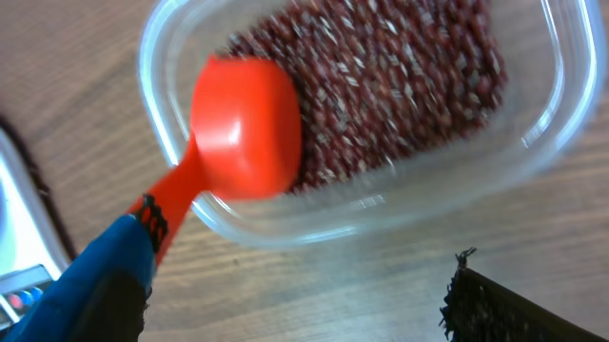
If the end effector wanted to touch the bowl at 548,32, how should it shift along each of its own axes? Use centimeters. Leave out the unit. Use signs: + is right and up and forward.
(+12.3, +7.0, +9.7)
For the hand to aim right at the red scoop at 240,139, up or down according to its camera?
up
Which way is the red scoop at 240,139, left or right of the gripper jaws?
left
